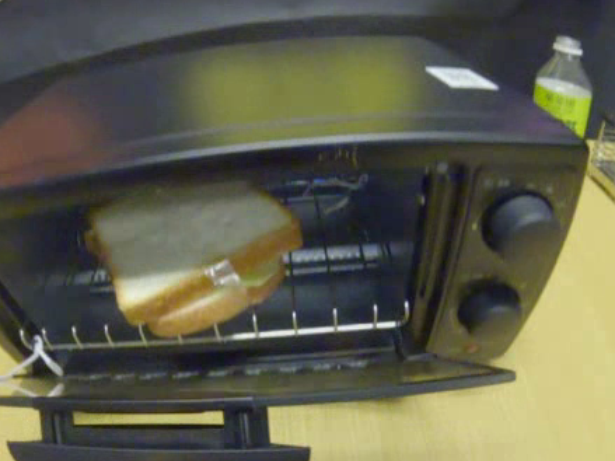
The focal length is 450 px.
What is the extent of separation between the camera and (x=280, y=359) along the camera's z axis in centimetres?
25.8

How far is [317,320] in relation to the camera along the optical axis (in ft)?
0.875

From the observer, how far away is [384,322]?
26.0 centimetres

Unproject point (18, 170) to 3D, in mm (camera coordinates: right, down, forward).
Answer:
(-128, -37, 173)

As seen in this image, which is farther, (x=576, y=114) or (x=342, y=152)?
(x=576, y=114)

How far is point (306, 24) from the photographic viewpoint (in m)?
0.591

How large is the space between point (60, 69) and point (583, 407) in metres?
0.755

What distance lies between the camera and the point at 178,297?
21.9 centimetres

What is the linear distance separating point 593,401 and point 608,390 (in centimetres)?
1.9

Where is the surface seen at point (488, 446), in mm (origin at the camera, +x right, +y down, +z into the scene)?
(111, 138, 220)

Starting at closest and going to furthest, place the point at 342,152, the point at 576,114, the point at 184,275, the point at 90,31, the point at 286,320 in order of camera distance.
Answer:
the point at 342,152
the point at 184,275
the point at 286,320
the point at 576,114
the point at 90,31

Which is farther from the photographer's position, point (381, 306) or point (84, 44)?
point (84, 44)

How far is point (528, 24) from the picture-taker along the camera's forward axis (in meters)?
0.614

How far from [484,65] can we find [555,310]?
20.52 inches

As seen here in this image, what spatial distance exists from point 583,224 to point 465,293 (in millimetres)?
302

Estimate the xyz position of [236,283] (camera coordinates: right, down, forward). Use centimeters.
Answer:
(-3.7, 3.2, 23.2)

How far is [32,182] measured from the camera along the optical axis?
0.160m

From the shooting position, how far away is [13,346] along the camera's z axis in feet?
0.719

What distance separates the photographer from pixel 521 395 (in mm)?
251

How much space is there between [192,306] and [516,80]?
70.7cm

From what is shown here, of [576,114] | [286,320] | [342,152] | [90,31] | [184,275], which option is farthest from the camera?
[90,31]

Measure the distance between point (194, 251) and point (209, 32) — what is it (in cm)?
49.0
